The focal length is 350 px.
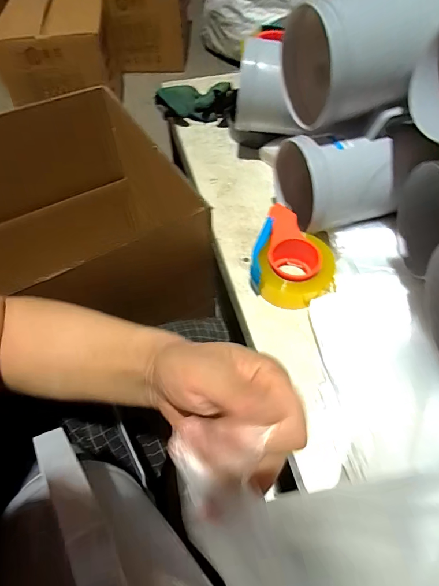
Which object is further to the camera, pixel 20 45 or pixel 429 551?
pixel 20 45

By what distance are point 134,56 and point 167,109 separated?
162.2 cm

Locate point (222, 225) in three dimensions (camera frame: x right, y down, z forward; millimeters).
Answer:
(5, -131, 677)

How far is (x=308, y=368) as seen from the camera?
1.623 ft

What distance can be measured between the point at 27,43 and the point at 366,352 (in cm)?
204.0

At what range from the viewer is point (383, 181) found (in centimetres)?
54.2

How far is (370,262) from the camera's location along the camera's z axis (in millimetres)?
557

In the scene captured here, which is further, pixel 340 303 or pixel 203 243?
pixel 203 243

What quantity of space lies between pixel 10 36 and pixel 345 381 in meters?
2.12

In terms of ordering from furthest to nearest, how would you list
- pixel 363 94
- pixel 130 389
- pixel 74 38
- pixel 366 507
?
pixel 74 38 → pixel 363 94 → pixel 130 389 → pixel 366 507

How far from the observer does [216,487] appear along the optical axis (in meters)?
0.19

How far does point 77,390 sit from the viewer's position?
30.0 cm

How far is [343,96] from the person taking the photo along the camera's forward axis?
47.5cm

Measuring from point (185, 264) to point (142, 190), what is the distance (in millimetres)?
505

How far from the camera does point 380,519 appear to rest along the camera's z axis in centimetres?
21.2

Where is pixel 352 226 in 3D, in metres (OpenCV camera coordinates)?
(0.228, -0.113, 0.601)

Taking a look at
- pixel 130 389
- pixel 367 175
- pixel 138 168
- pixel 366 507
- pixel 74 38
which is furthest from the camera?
pixel 74 38

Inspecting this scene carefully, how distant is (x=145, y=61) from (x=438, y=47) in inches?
84.19

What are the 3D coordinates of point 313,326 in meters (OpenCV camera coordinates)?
(0.140, 0.050, 0.525)

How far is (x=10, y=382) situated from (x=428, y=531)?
0.34m

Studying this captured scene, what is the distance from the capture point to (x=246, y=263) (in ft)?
2.00

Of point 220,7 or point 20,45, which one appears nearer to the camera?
point 20,45

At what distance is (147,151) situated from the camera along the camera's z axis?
959mm
